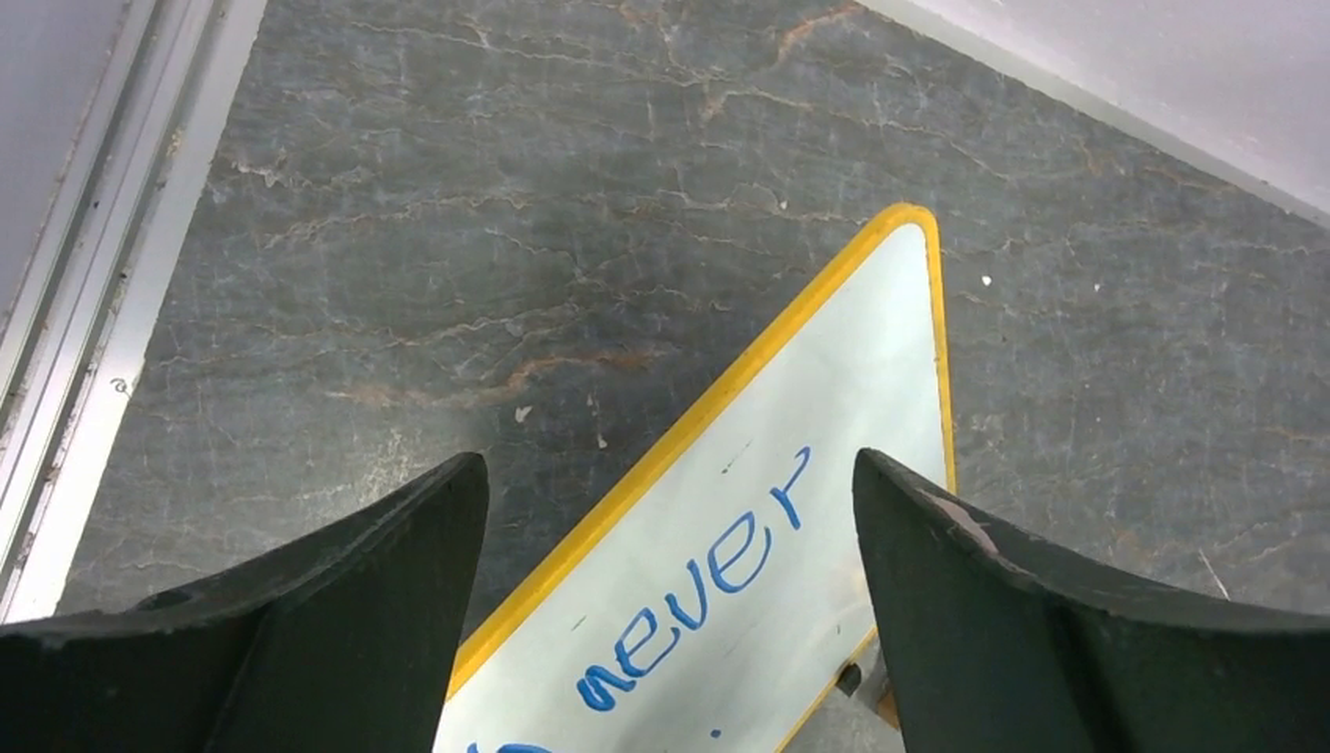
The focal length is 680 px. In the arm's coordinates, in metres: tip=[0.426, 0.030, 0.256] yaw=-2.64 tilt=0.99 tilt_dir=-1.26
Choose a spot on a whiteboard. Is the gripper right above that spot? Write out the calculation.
Whiteboard: pixel (672, 642)
Where the gripper would land: (628, 457)
Offset right in the picture ≈ 0.026 m
Offset up in the picture ≈ -0.068 m
Picture right, in the arm's axes = (cos(yaw), sin(yaw)) = (cos(-2.64), sin(-2.64)) = (-0.877, -0.481)
Picture up, in the arm's axes = (-sin(yaw), cos(yaw)) = (0.481, -0.877)
Move = offset right × picture right + offset up × picture up = 0.026 × (-0.877, -0.481) + (-0.068) × (0.481, -0.877) = (-0.056, 0.047) m
Goal = tip + move = (0.426, 0.030) + (-0.056, 0.047) = (0.370, 0.077) m
Length of the move = √((-0.056)² + 0.047²) = 0.073 m
Lined up (within 0.02 m)? 0.073 ≥ 0.02, so no
